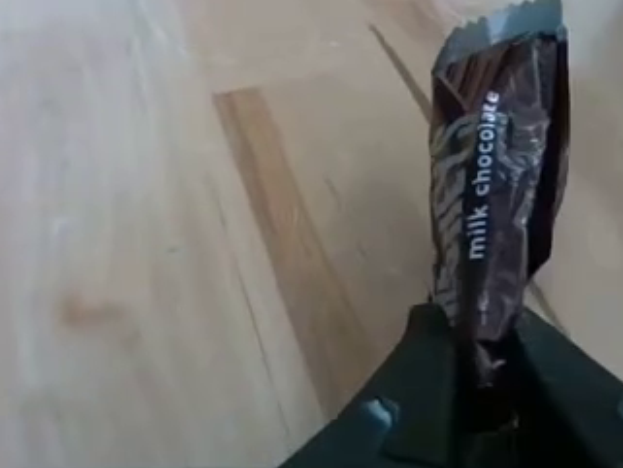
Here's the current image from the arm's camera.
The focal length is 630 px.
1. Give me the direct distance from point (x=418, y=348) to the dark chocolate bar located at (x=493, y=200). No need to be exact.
~24 mm.
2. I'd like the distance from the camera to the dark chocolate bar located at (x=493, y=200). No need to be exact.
~90 mm.
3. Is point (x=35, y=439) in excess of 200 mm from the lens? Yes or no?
No.
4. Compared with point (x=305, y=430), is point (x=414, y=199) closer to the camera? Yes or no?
No.
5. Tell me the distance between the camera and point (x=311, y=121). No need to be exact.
~137 mm.
